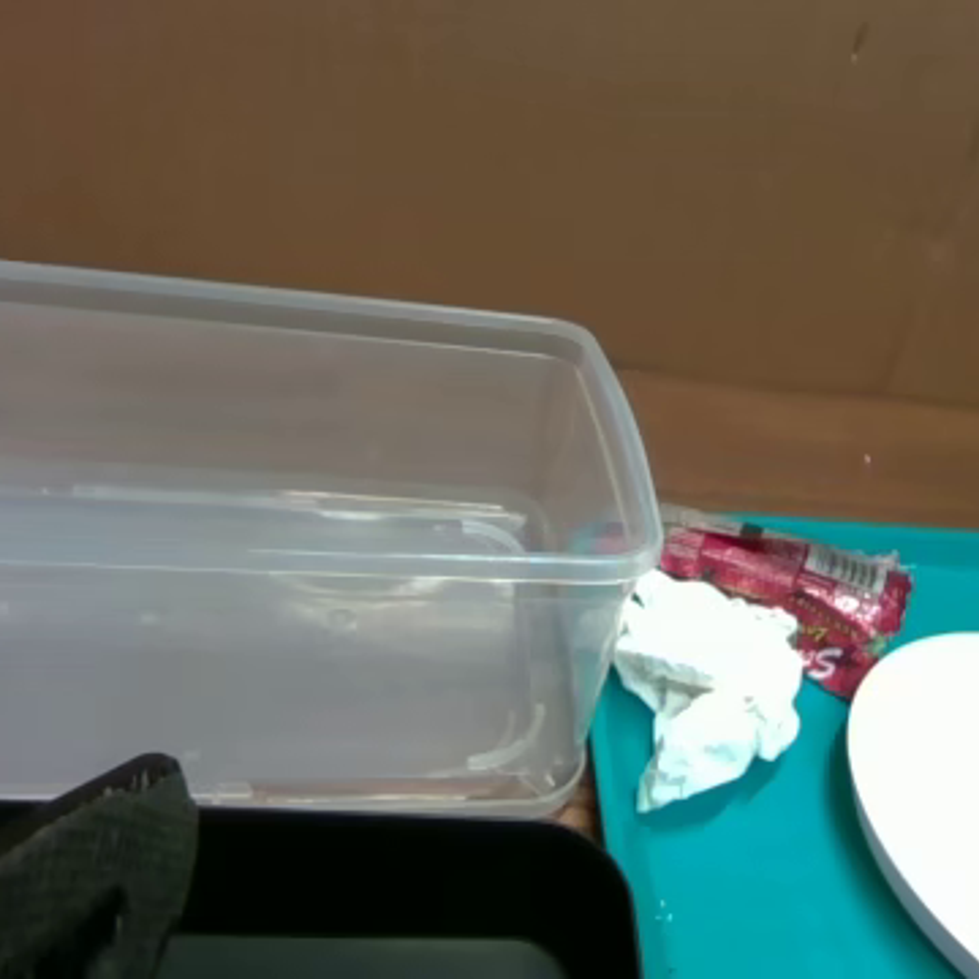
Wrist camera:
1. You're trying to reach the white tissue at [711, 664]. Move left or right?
right
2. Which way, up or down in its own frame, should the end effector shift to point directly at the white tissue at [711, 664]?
down
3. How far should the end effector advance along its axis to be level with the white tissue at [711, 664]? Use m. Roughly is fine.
0.19 m
